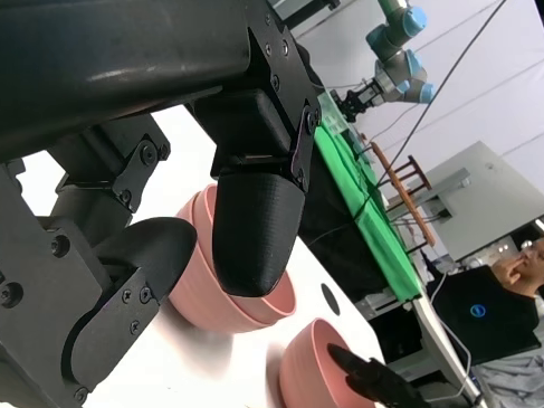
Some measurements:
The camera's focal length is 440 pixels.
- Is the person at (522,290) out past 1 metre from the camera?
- Yes
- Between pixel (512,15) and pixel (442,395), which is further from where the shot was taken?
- Pixel (512,15)
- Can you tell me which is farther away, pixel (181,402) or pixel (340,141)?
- Pixel (340,141)
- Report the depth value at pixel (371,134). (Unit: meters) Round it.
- 2.3 metres
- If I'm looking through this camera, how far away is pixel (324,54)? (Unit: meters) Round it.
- 1.9 metres
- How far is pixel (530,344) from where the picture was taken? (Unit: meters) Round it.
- 1.5 metres
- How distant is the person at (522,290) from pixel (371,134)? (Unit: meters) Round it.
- 1.1 metres
